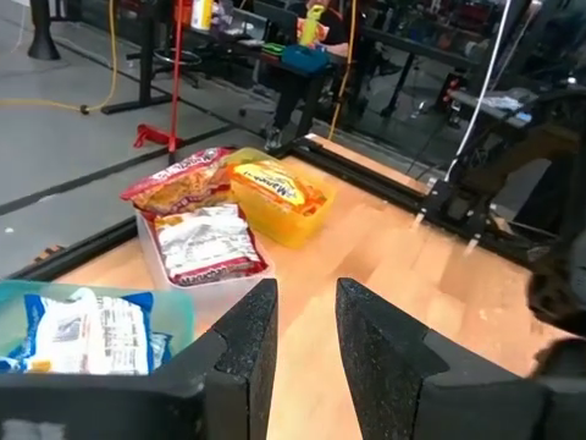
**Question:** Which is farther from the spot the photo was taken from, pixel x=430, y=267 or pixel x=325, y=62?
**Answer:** pixel x=325, y=62

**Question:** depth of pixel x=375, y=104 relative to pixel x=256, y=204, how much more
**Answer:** around 3.17 metres

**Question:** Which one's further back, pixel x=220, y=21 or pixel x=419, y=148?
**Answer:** pixel x=419, y=148

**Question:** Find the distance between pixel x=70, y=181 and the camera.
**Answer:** around 1.90 metres

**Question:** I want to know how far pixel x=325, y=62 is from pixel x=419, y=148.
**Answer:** around 1.75 metres

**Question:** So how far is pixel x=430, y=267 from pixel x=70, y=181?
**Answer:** around 1.84 metres

